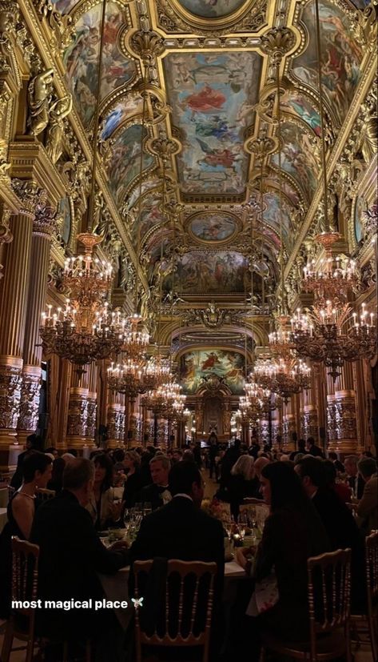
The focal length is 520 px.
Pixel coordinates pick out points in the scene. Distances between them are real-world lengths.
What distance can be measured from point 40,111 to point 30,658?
954 centimetres

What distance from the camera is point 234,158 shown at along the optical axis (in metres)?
18.6

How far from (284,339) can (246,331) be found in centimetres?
1699

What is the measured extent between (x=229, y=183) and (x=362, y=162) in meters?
8.87

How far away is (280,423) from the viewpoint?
25.3 meters

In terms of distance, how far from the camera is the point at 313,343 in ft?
27.7

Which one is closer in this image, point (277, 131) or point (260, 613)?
point (260, 613)

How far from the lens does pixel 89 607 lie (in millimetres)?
3098

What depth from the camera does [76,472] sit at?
3.36m

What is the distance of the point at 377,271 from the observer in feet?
28.5

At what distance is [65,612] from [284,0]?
42.5 feet

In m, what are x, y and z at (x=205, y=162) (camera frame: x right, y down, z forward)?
(0.61, -6.13, 18.88)

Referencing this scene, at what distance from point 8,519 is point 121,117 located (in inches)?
544

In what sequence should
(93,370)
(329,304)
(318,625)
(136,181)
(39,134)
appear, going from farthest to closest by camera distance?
1. (136,181)
2. (93,370)
3. (39,134)
4. (329,304)
5. (318,625)

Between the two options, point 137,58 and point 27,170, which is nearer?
point 27,170

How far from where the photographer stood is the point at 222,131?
1703cm

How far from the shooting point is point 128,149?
666 inches

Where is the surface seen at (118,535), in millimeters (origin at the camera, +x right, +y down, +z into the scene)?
(-579, 1683, 4254)

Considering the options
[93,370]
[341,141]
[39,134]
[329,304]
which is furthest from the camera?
[93,370]

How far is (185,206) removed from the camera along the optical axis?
71.6 ft

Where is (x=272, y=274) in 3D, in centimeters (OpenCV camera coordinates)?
(442, -299, 2723)

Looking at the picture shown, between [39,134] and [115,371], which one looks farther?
[115,371]

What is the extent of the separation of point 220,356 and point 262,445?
634 inches
